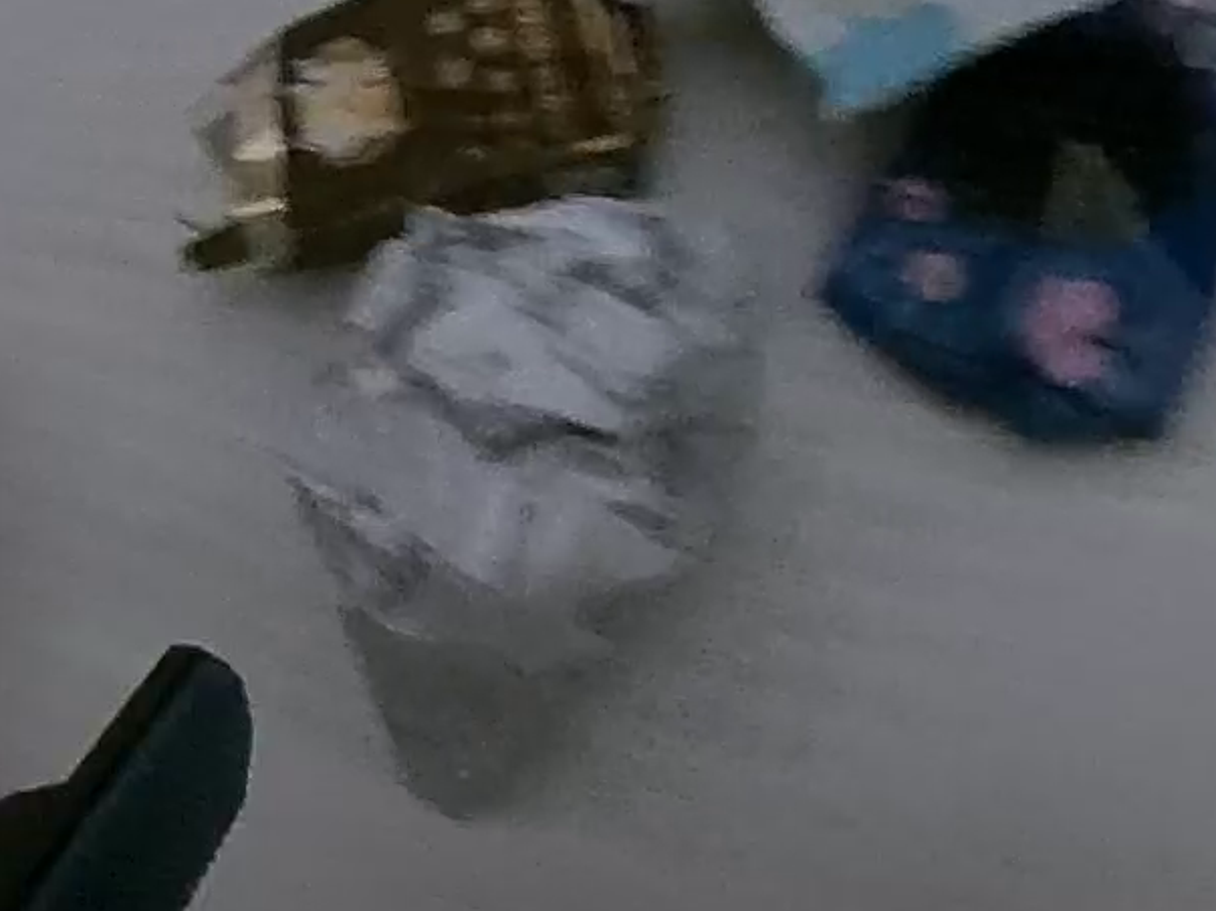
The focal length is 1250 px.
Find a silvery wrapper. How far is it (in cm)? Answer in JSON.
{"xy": [533, 418], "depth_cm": 15.7}
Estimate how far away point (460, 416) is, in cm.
15.9
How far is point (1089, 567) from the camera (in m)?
0.188
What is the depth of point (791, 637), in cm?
18.7
